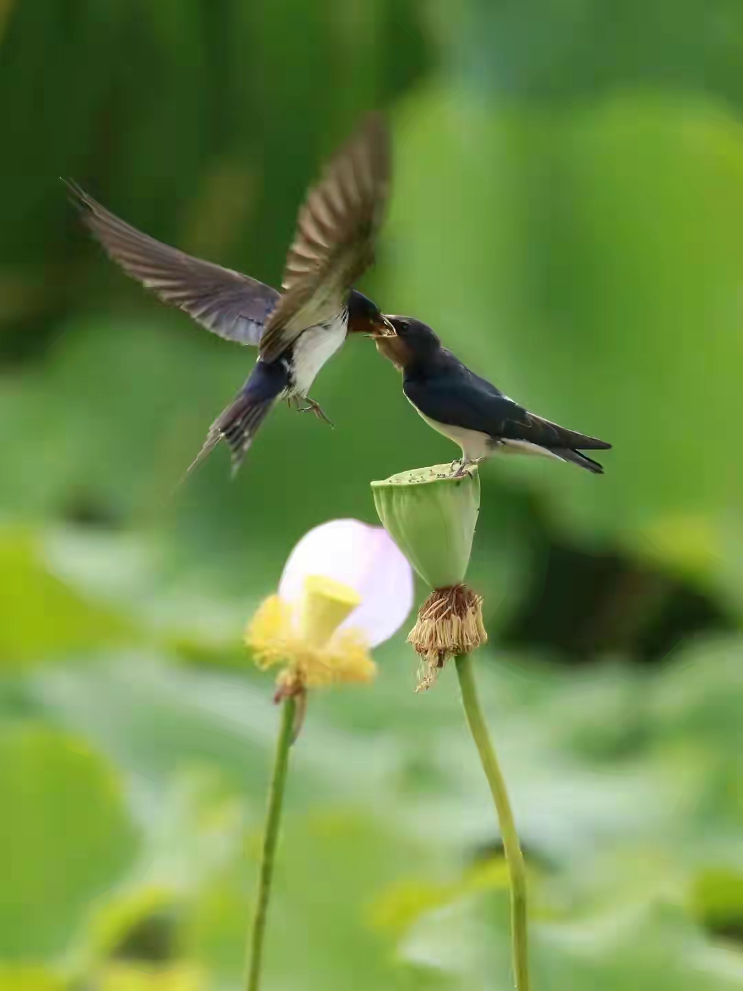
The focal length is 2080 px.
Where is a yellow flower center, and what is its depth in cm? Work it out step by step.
Pixel: (311, 637)
Opposite edges: (249, 624), (367, 648)
Size in the image = sqrt((367 - 249)^2 + (648 - 624)^2) = 120 px
True size: about 7.0 cm
Distance from the camera = focal length * true size / size in the image = 2080 * 7.0 / 120 = 121.3 cm
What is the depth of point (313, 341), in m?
1.03
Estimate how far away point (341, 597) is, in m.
1.20
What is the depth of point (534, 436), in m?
1.03
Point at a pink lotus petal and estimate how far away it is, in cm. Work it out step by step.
Pixel: (356, 571)
Opposite edges: (301, 539), (410, 608)
Size in the image = sqrt((410 - 301)^2 + (608 - 539)^2) = 129 px
True size: about 7.4 cm
Distance from the camera = focal length * true size / size in the image = 2080 * 7.4 / 129 = 119.3 cm
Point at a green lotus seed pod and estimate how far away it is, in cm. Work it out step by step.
Pixel: (431, 519)
Opposite edges: (414, 469), (454, 583)
Size in the image = sqrt((454 - 414)^2 + (583 - 469)^2) = 121 px
True size: about 6.1 cm
Distance from the camera = focal length * true size / size in the image = 2080 * 6.1 / 121 = 104.9 cm
